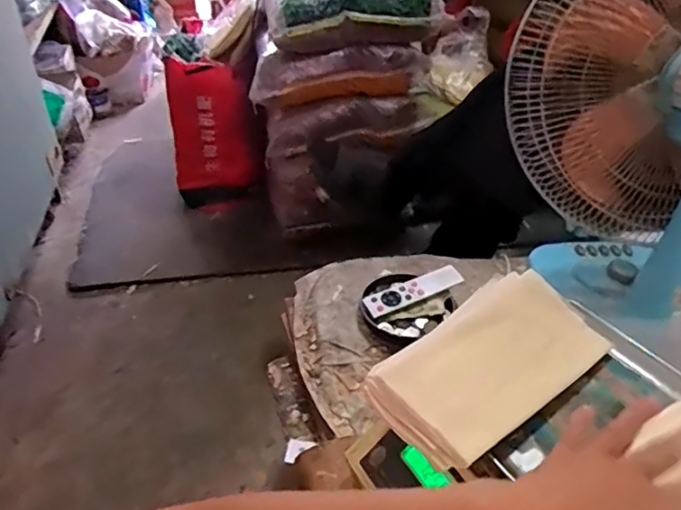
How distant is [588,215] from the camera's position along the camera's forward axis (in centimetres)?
80.2

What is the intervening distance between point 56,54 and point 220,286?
58.32 inches

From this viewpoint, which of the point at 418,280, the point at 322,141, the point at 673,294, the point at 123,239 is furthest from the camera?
the point at 123,239

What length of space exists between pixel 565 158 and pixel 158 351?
3.484 ft

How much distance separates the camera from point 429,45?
2.040 meters

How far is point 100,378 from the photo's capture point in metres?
1.326

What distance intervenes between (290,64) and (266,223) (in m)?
0.551

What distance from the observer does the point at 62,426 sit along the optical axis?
47.85 inches

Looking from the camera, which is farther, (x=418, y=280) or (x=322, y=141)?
(x=322, y=141)

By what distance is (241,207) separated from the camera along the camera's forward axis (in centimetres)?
193.1

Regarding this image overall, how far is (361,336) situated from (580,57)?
0.454m

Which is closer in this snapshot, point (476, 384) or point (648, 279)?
point (476, 384)

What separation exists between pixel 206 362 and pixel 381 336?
2.378 feet

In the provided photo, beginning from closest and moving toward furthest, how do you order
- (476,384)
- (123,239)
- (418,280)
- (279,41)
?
(476,384), (418,280), (279,41), (123,239)

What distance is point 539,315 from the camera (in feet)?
2.057

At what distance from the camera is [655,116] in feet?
2.488

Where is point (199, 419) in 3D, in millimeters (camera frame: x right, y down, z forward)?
(-323, 378, 1300)

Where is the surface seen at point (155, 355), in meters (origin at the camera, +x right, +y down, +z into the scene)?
(-0.463, 0.252, 1.410)

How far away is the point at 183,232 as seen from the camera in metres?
1.796

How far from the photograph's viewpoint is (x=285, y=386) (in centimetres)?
80.5

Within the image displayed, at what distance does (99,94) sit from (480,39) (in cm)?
174.6

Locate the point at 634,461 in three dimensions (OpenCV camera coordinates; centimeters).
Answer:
(18.8, 13.3, 38.2)

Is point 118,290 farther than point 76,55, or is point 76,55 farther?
point 76,55
